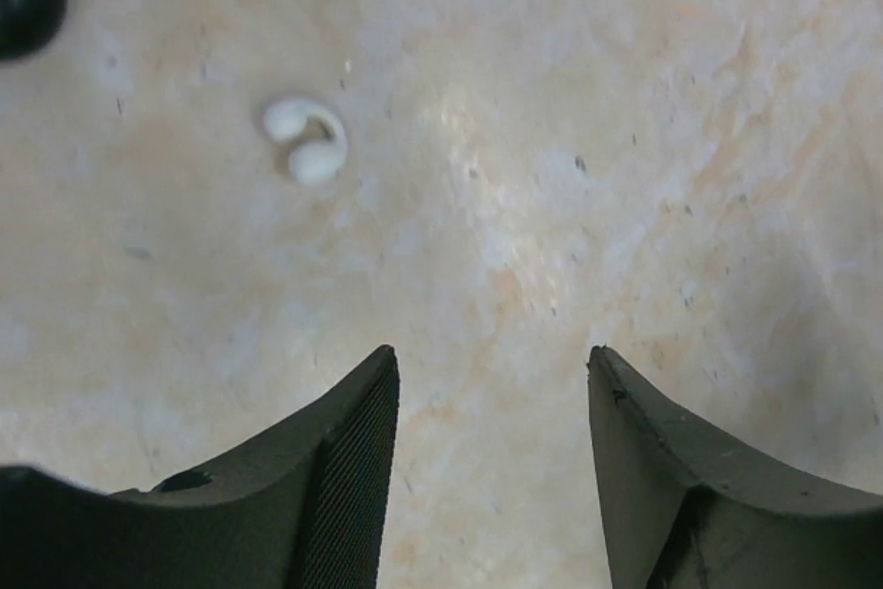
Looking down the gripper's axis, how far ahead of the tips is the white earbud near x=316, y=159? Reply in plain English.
Only counting the approach direction, the white earbud near x=316, y=159 is forward of the fingertip plane by 83 mm.
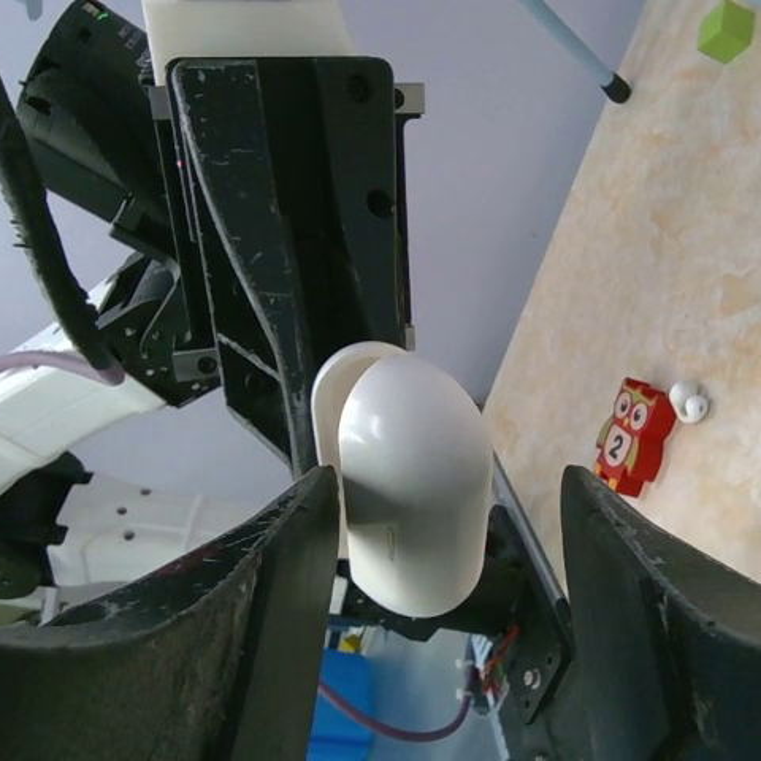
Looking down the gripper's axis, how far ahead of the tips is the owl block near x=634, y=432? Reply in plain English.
Only counting the approach direction, the owl block near x=634, y=432 is forward of the fingertip plane by 178 mm.
